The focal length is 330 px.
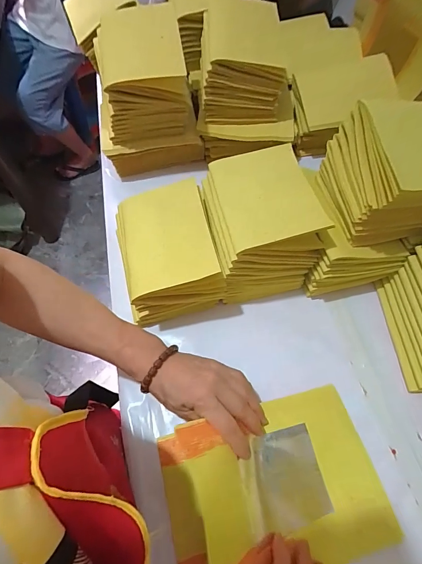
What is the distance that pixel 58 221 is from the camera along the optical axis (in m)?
1.648

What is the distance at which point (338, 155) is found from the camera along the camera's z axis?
0.395 metres

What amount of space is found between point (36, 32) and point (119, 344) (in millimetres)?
1625

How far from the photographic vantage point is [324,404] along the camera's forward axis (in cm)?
38.5

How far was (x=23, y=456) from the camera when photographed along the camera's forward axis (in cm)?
15.5

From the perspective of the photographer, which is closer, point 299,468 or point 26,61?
point 299,468

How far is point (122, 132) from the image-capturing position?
520 millimetres

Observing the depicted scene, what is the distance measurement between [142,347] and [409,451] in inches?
12.80

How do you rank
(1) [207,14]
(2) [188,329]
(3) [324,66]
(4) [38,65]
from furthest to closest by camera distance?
(4) [38,65] > (3) [324,66] > (1) [207,14] > (2) [188,329]

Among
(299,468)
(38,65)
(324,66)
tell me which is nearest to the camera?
(299,468)

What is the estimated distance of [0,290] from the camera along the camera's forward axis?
0.988 ft

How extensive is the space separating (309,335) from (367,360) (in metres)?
0.078

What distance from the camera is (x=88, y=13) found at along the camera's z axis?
0.613 meters

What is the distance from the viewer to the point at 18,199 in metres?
1.464

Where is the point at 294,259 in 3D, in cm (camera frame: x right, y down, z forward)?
(10.3, -2.7, 40.2)

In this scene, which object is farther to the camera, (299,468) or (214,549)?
(299,468)

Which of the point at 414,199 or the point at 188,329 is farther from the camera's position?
the point at 188,329

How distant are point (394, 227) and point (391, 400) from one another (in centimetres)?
21.0

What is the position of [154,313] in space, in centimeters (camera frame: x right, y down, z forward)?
(-7.5, 4.1, 43.2)

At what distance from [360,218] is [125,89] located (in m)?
0.352

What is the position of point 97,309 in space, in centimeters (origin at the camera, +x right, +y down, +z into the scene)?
(-12.2, 3.0, 35.0)

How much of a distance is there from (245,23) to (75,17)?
33.1 cm

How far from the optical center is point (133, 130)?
0.517 metres
